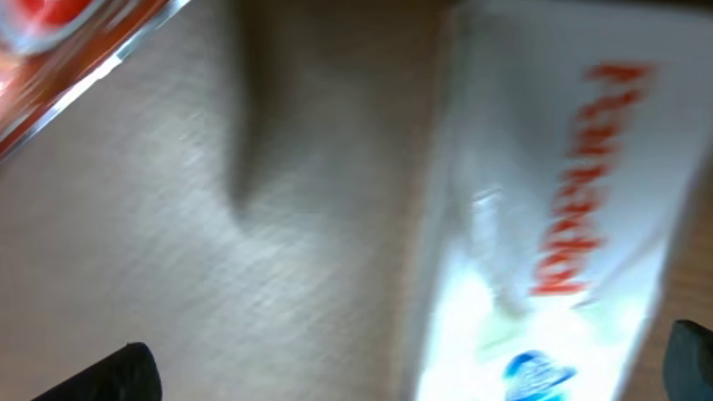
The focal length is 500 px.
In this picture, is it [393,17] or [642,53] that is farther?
[393,17]

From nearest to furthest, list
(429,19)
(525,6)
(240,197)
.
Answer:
(525,6)
(429,19)
(240,197)

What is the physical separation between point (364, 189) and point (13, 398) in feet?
0.406

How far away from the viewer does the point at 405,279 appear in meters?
0.131

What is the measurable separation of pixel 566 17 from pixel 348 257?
0.076 metres

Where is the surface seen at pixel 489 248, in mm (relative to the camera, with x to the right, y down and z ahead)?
(26, 9, 96)

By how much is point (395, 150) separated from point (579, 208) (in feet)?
0.138

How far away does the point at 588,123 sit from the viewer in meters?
0.083

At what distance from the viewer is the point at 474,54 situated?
8.2 centimetres

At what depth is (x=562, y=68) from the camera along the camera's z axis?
0.260ft

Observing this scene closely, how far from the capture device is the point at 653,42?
0.252 feet

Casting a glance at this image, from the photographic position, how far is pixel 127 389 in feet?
0.278

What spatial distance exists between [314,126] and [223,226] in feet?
0.113

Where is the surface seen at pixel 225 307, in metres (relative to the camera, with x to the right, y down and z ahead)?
(-0.034, 0.028, 0.136)

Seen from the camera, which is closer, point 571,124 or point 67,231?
point 571,124

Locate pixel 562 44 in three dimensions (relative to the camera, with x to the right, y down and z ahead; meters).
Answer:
(0.033, -0.025, 0.078)

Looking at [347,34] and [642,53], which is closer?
[642,53]

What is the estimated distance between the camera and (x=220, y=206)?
0.122 metres

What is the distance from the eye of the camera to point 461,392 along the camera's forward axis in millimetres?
114

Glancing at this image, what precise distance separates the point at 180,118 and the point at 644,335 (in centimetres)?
13.6

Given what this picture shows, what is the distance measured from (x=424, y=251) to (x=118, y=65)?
80 mm

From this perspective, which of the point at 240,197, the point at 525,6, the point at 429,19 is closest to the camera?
the point at 525,6

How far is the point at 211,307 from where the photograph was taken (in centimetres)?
13.6
